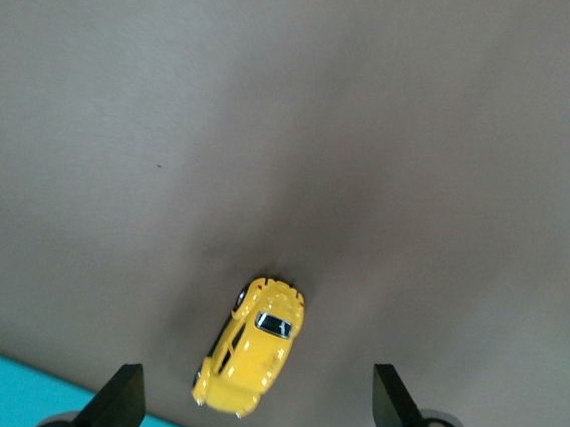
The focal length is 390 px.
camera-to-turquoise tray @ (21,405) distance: 22.4 cm
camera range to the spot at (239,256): 26.6 cm
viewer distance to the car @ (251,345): 25.2 cm
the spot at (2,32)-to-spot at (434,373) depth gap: 10.9 cm
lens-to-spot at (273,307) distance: 25.4 cm
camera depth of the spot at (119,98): 22.9 cm
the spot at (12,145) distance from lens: 22.6 cm
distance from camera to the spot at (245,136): 24.6 cm
